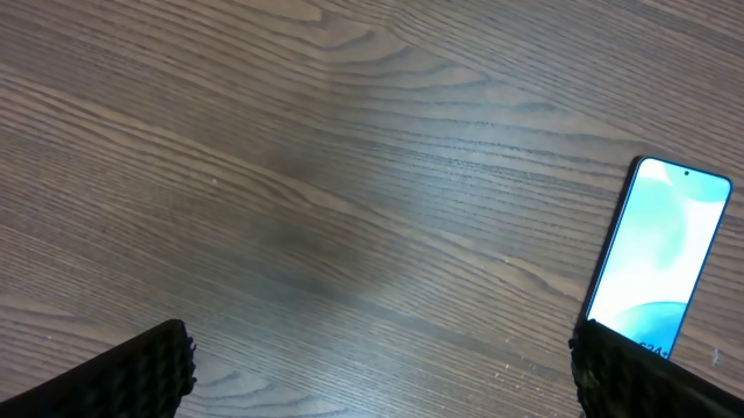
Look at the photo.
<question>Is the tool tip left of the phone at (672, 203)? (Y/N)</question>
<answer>Y</answer>
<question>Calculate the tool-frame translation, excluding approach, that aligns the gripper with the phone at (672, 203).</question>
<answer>Right: 8.9 in, down: 1.9 in.</answer>
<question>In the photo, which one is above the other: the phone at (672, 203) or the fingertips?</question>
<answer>The phone at (672, 203).</answer>
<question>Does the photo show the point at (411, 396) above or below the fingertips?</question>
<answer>Below.</answer>
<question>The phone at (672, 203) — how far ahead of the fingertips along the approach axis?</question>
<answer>Roughly 7.3 in.</answer>
